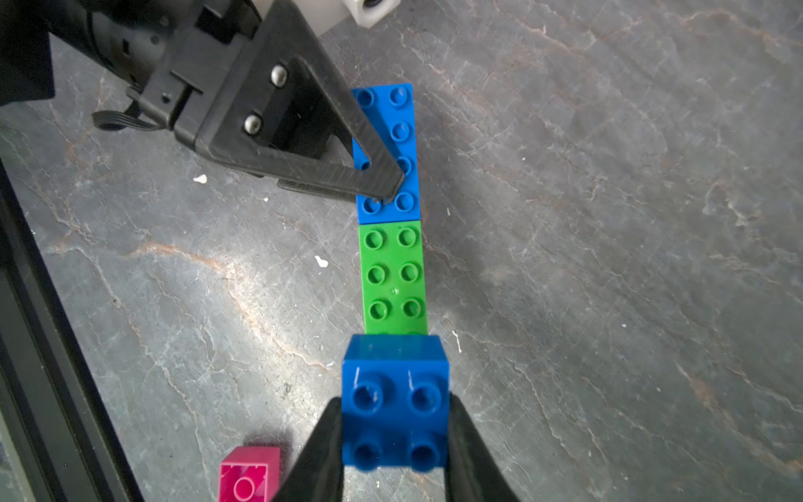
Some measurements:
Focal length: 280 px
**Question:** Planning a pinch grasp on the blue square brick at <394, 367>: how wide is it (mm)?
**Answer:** Close to 31 millimeters.

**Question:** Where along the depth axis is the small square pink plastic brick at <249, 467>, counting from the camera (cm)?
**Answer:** It's roughly 18.6 centimeters from the lens.

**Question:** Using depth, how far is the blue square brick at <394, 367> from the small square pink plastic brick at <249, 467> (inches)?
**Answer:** About 6.9 inches apart.

